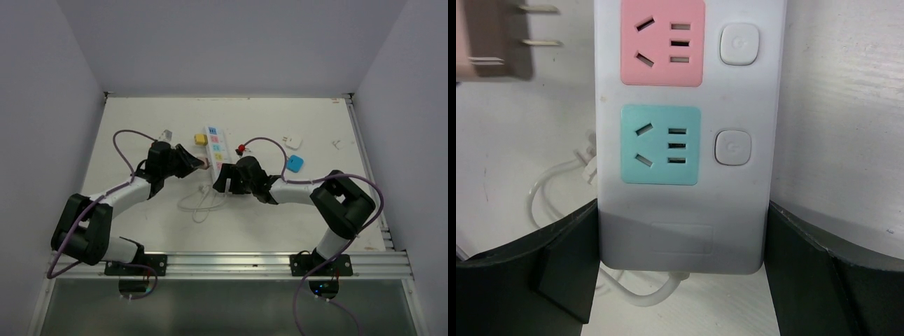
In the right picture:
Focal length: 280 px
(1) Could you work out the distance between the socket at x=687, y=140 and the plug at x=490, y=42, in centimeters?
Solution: approximately 8.8 centimeters
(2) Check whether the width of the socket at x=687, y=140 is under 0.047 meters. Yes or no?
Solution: yes
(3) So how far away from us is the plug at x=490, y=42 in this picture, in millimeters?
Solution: approximately 109 millimeters
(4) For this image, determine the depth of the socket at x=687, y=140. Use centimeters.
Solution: approximately 11.7 centimeters
